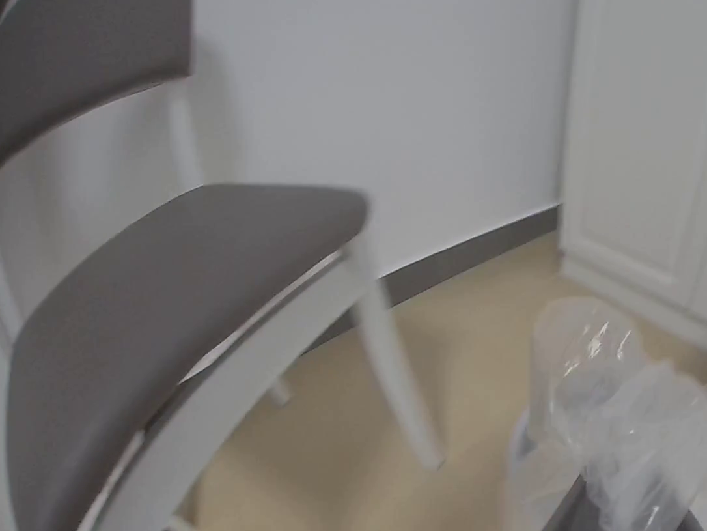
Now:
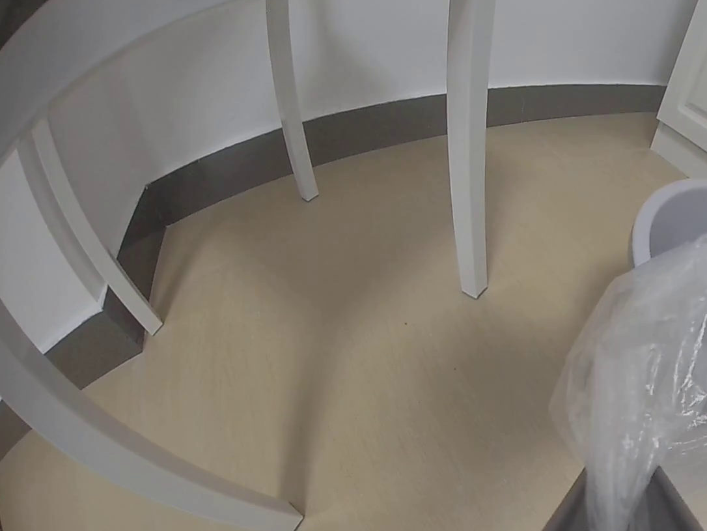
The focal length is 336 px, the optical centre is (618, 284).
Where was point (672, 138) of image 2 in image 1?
[576, 263]
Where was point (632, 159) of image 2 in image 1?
[546, 289]
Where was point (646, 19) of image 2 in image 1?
[529, 157]
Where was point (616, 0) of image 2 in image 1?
[497, 152]
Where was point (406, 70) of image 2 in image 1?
hidden
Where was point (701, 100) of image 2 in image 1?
[591, 228]
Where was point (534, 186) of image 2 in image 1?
[466, 348]
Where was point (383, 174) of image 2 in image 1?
[339, 366]
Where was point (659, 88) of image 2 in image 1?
[557, 213]
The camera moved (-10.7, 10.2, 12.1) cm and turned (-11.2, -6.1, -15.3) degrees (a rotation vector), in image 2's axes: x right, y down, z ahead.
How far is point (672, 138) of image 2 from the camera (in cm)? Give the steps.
Match in image 1: (576, 263)
Lens distortion: too large to triangulate
Depth by eye ≈ 77.4 cm
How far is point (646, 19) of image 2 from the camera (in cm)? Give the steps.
Match in image 1: (529, 157)
Lens distortion: too large to triangulate
Depth by eye ≈ 74.6 cm
